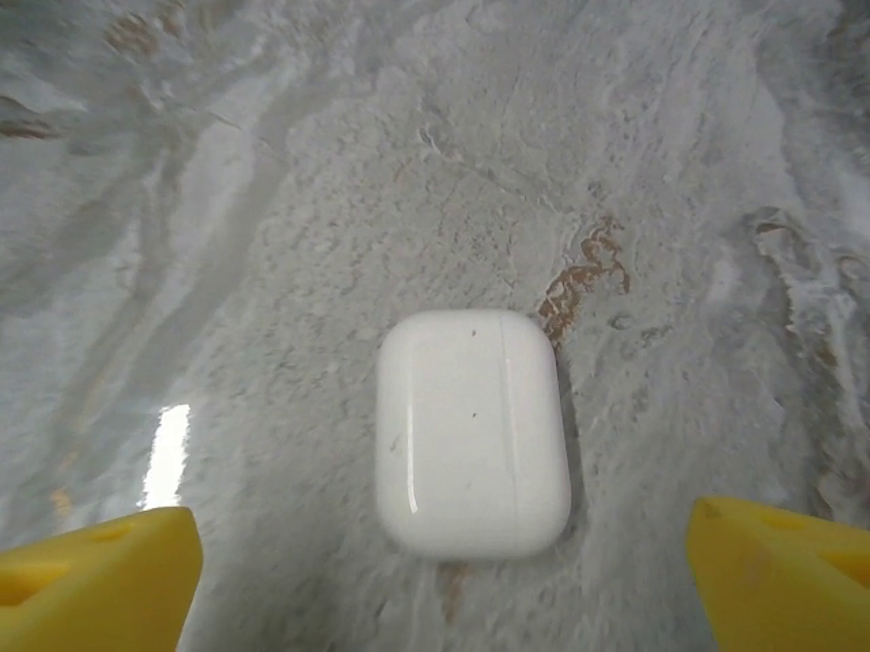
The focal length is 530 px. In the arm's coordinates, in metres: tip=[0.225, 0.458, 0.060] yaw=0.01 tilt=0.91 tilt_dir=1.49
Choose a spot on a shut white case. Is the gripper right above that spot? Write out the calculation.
Shut white case: at (472, 433)
Spot straight below the gripper: (430, 538)
Offset right in the image ≈ 0.009 m
Offset up in the image ≈ 0.022 m
Image right, in the arm's axes = (cos(yaw), sin(yaw)) = (cos(0.01), sin(0.01)) = (1.000, 0.010)
Image up, in the arm's axes = (-sin(yaw), cos(yaw)) = (-0.010, 1.000)
Move = offset right * image right + offset up * image up = 0.009 * (1.000, 0.010) + 0.022 * (-0.010, 1.000) = (0.009, 0.022) m
Goal = tip + move = (0.225, 0.458) + (0.009, 0.022) = (0.234, 0.480) m
Distance to move = sqrt(0.009^2 + 0.022^2) = 0.024 m
Lined up (within 0.02 m)? 0.024 >= 0.02, so no
